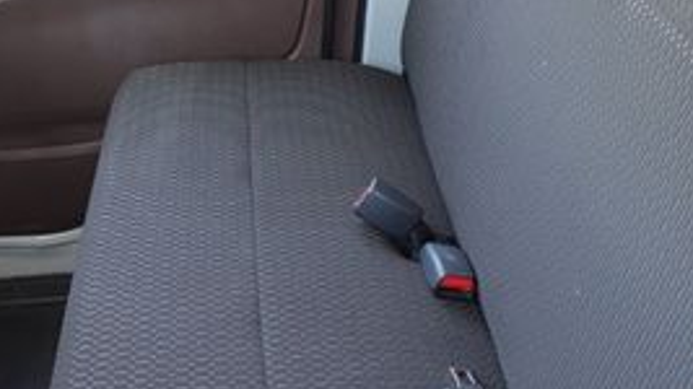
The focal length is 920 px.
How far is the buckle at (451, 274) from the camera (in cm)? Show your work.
Edge pixels: (448, 242), (448, 299)
Real span ~ 6.6 cm
Span in the image = 299 - 242 = 57 px
Distance = focal length * real span / span in the image = 920 * 6.6 / 57 = 106.5 cm
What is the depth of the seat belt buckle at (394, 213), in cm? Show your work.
Edge pixels: (362, 190), (426, 243)
Real span ~ 10.5 cm
Span in the image = sqrt((426 - 362)**2 + (243 - 190)**2) = 83 px
Distance = focal length * real span / span in the image = 920 * 10.5 / 83 = 116.4 cm
